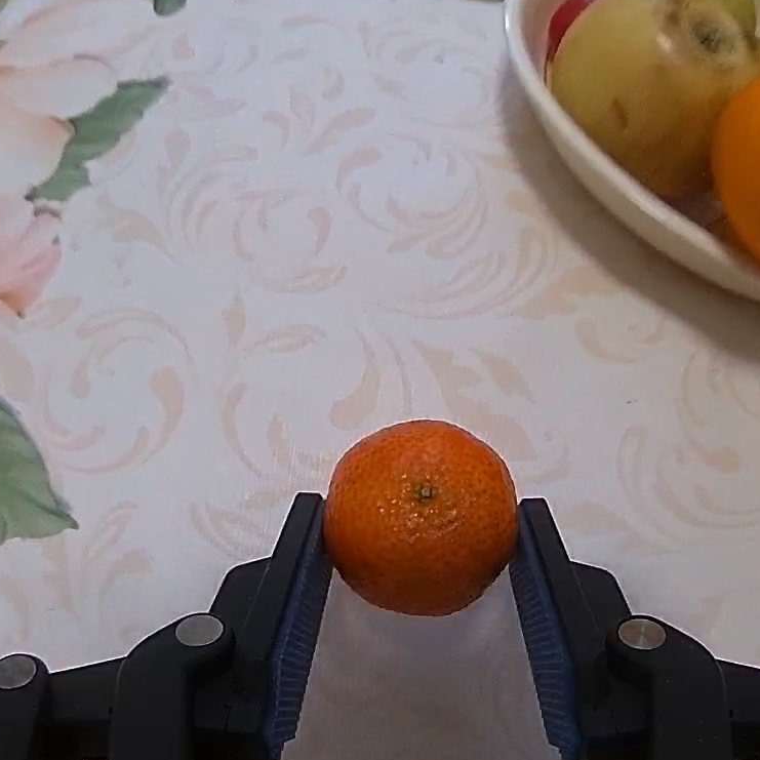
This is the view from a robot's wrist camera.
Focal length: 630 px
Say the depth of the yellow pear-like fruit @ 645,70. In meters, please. 0.156 meters
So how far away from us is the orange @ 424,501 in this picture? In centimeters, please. 10.0 centimeters
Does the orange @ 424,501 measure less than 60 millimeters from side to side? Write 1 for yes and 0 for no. 1
